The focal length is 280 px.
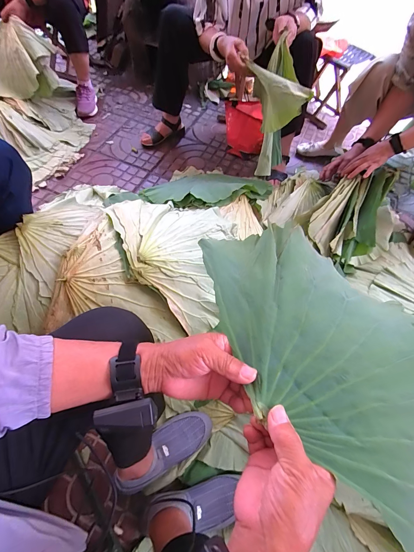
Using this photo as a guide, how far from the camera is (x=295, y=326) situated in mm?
363

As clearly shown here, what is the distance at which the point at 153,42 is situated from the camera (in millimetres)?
1571

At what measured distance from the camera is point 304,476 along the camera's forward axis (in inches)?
10.15

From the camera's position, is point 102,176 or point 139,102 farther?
point 139,102

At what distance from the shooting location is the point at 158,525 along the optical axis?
589 mm

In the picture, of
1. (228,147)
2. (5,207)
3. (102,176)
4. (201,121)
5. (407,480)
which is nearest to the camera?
(407,480)

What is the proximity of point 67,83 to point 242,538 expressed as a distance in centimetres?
217.5

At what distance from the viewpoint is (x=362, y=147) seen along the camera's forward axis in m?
1.08

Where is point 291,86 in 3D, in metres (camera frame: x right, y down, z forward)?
(0.247, -0.557, 0.828)

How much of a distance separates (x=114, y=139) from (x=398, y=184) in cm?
144.4

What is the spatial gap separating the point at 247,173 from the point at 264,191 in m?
0.34

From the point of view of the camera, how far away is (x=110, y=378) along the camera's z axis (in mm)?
329

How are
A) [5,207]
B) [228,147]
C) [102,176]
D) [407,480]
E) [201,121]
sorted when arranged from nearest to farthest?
[407,480], [5,207], [102,176], [228,147], [201,121]

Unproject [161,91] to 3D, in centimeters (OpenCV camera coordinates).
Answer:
(-23.4, -94.7, 144.5)

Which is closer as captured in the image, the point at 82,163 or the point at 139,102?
the point at 82,163

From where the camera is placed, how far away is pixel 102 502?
0.70 meters

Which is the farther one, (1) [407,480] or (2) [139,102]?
(2) [139,102]

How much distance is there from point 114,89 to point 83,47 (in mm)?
273

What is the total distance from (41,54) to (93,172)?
601 millimetres

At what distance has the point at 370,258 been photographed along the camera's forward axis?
109.8 cm

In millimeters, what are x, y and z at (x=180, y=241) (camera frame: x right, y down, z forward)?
(-78, -101, 837)

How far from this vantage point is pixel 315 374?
331 millimetres

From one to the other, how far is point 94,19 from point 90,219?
205.9cm
